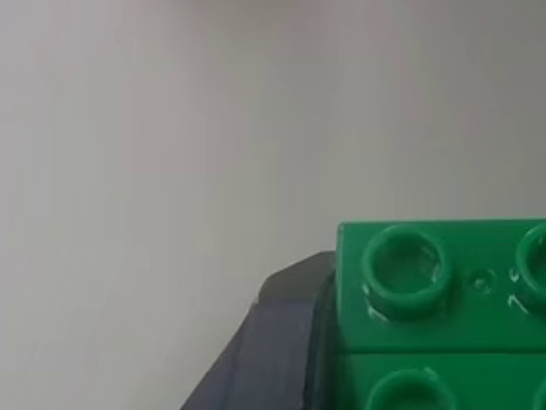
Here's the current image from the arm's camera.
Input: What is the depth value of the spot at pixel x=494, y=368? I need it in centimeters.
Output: 7.6
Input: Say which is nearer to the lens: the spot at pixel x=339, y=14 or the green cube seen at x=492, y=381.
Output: green cube seen at x=492, y=381
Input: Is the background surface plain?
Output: Yes, it's plain.
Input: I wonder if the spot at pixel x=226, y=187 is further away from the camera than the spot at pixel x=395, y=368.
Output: Yep.
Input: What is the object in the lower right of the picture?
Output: It looks like green toy building bricks with studs on them.
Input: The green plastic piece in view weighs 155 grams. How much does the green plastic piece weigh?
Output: The green plastic piece weighs 155 grams.
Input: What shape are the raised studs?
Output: The raised studs are round, like short hollow cylinders.
